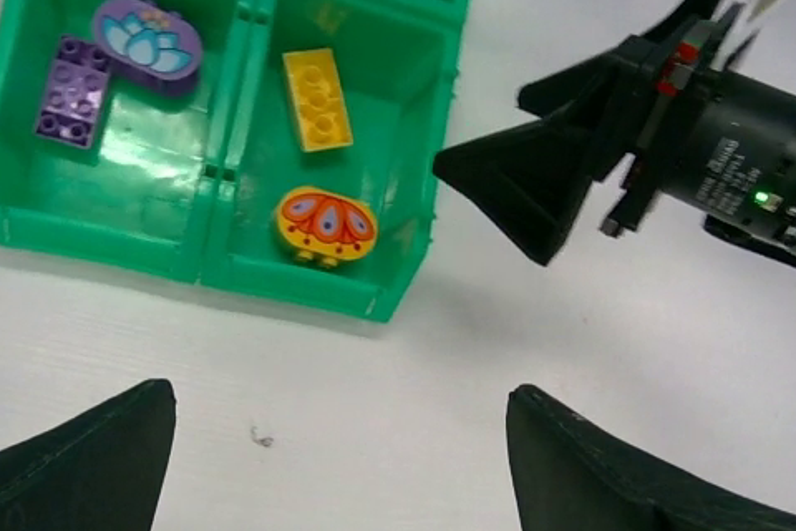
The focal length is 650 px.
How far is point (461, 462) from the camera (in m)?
0.450
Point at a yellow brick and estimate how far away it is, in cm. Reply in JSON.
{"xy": [319, 98], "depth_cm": 40.7}
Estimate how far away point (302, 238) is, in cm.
39.2
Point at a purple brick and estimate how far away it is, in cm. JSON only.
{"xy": [73, 88], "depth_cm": 37.4}
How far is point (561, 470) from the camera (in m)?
0.108
